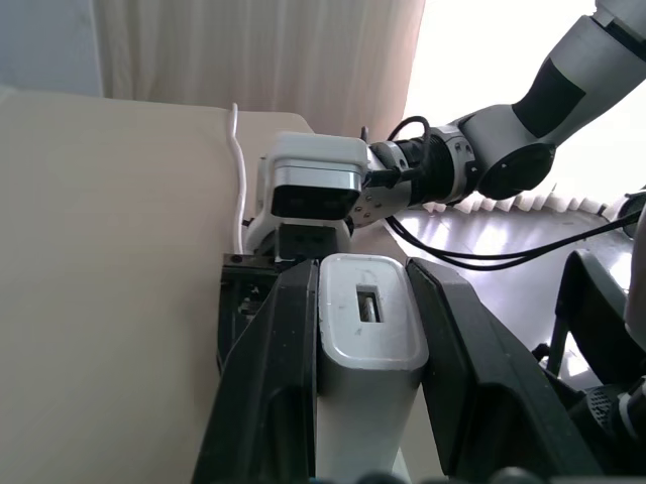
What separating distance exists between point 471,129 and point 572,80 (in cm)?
7.3

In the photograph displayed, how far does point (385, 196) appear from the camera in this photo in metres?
0.302

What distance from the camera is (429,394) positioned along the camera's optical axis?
76 millimetres

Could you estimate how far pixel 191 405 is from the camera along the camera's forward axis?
194mm

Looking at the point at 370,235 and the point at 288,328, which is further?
the point at 370,235

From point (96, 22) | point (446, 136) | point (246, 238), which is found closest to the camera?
point (246, 238)

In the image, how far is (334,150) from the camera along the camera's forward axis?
18.7 cm

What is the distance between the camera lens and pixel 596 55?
0.863ft

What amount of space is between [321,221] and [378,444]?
0.143 m

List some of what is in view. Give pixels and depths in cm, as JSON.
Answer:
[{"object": "white charger", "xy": [365, 333], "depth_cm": 8.0}]

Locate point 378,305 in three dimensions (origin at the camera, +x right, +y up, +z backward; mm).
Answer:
(12, -13, -88)

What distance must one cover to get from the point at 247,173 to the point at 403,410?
0.393 m

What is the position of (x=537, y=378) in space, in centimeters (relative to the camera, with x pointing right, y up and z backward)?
(3.4, -2.1, -6.2)

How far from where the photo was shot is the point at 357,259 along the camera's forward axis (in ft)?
0.328

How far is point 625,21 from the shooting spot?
0.251m

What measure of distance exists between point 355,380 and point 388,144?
26.1 cm

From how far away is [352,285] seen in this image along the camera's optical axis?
0.091 m

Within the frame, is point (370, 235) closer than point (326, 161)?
No
